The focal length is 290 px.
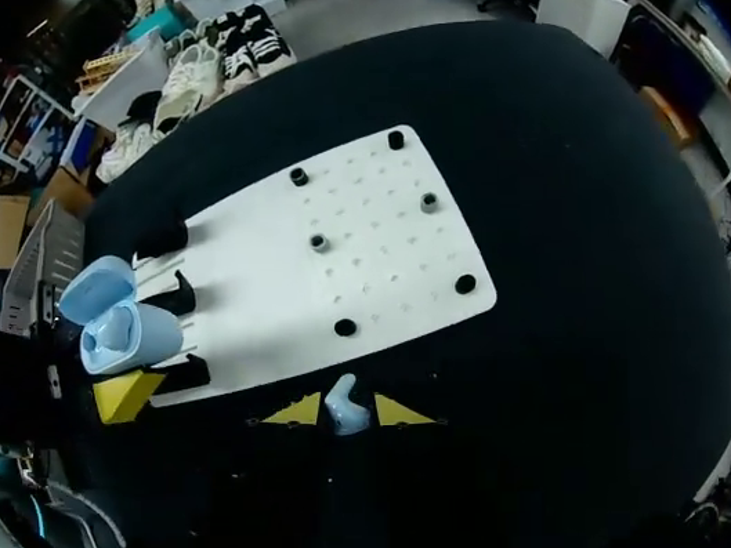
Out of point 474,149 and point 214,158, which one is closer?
point 474,149

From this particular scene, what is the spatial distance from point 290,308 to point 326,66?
27.1cm

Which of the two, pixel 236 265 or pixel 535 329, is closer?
pixel 535 329

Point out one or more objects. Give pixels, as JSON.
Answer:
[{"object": "loose earbud", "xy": [347, 405]}]

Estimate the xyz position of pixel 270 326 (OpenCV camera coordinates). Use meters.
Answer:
(-0.066, 0.037, 0.194)

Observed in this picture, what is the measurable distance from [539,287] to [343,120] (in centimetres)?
21.5

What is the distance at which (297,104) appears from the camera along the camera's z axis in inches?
10.09

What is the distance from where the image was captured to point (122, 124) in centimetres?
61.7

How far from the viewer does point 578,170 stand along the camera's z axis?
7.75 inches

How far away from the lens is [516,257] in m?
0.189

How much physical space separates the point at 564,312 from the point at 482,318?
0.217 ft

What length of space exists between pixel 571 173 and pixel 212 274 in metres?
0.316

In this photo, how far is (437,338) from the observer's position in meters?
0.184

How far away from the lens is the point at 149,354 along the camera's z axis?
0.282ft

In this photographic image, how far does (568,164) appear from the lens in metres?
0.199

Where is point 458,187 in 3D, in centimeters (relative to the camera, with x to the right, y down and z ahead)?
(7.1, -6.6, 20.8)

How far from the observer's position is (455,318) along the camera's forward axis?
17.8 centimetres

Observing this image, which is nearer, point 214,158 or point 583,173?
point 583,173
